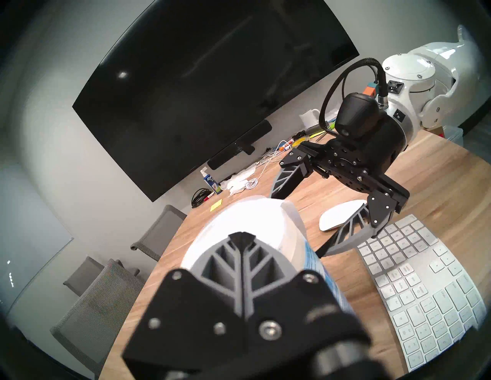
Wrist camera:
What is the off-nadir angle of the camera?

72°

